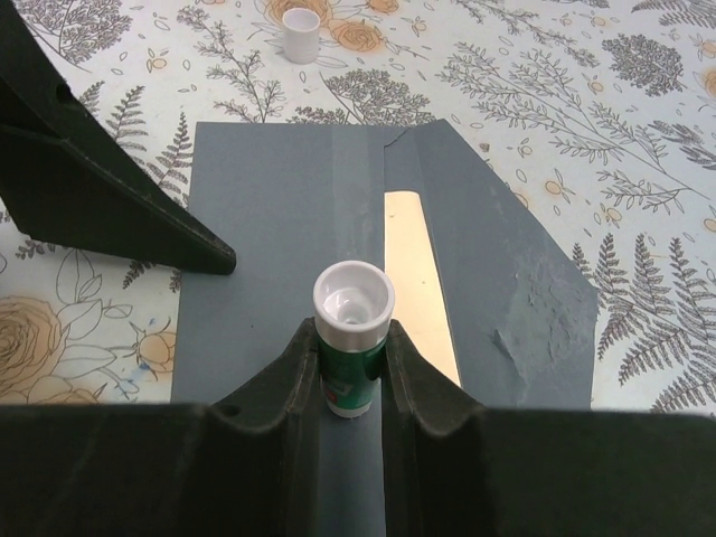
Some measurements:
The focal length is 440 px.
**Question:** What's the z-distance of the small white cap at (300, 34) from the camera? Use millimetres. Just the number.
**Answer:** 231

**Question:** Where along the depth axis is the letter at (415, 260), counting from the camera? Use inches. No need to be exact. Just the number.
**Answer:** 8

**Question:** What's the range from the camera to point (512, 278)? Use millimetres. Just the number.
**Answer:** 193

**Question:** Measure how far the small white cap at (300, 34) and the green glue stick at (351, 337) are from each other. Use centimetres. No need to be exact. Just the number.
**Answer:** 19

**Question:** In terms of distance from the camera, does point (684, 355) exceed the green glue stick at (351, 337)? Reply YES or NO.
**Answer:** YES

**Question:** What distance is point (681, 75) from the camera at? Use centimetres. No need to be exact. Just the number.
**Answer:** 29

